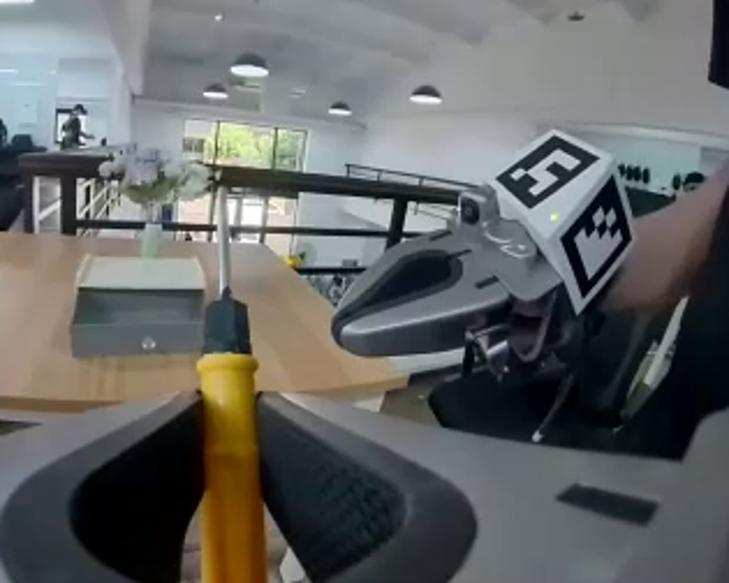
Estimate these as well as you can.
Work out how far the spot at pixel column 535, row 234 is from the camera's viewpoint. Around 22 centimeters
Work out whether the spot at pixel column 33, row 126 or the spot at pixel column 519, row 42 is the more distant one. The spot at pixel column 519, row 42
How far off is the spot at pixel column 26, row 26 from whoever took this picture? Around 225 centimeters
